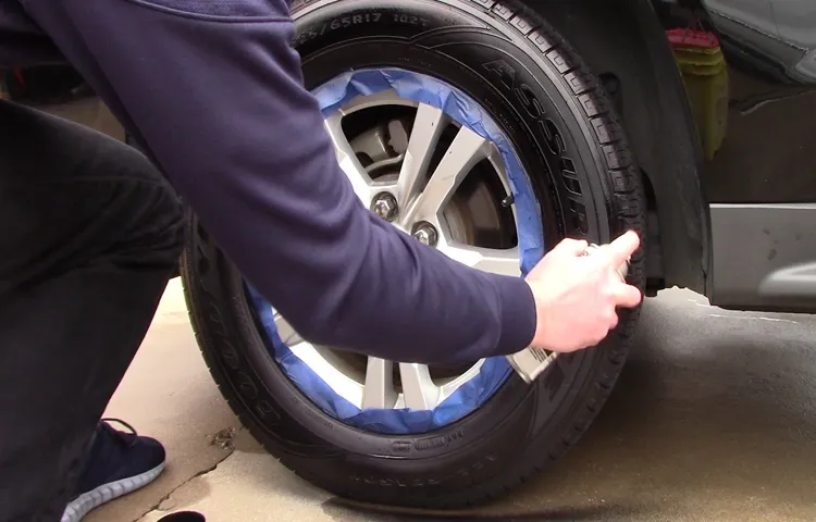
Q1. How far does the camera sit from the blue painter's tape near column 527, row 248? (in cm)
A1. 153.5 centimeters.

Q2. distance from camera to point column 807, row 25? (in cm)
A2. 135.2 centimeters.

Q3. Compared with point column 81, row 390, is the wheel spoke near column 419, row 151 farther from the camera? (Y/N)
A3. Y.

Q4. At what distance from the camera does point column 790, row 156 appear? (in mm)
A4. 1412 millimeters.

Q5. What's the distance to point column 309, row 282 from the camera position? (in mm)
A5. 1097 millimeters.

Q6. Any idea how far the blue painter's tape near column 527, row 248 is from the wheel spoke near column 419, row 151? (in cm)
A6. 19.1 centimeters.

